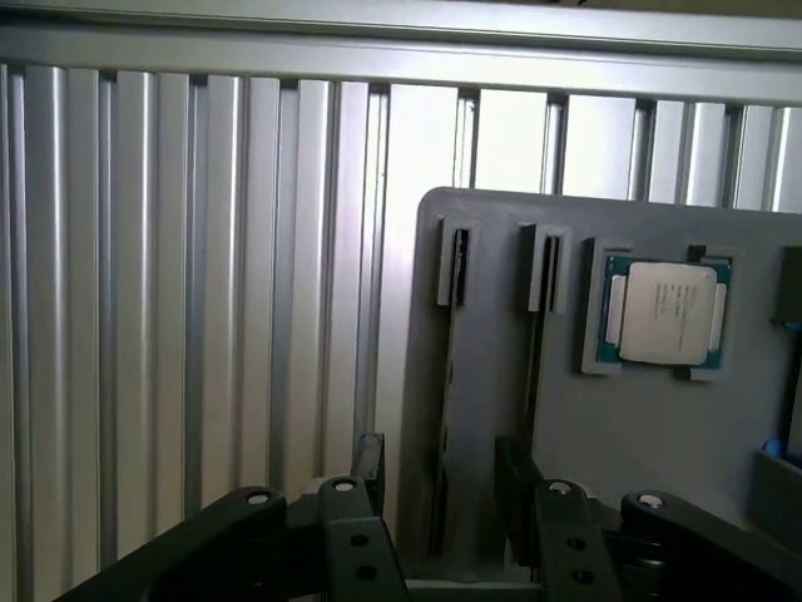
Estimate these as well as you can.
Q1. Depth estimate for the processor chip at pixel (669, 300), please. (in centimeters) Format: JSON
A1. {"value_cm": 20.5}

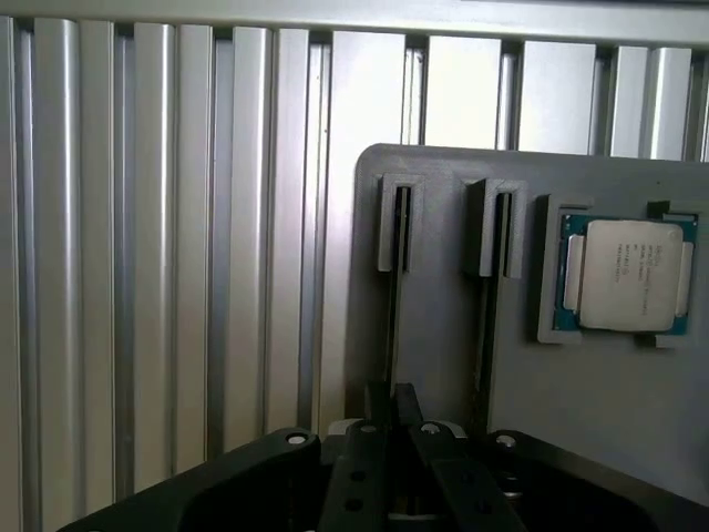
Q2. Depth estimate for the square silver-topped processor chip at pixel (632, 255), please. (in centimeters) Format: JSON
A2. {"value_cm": 16.7}

